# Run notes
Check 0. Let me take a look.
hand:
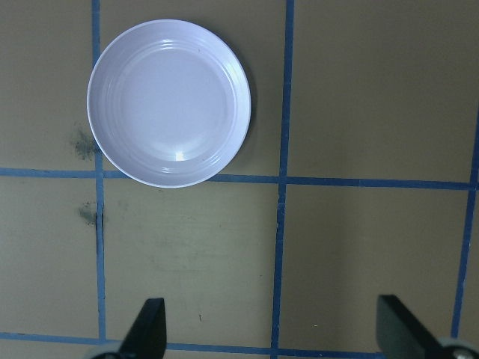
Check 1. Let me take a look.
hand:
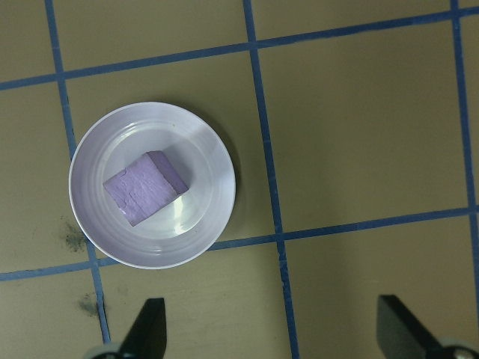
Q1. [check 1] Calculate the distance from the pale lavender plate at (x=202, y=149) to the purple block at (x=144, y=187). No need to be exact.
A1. 83 millimeters

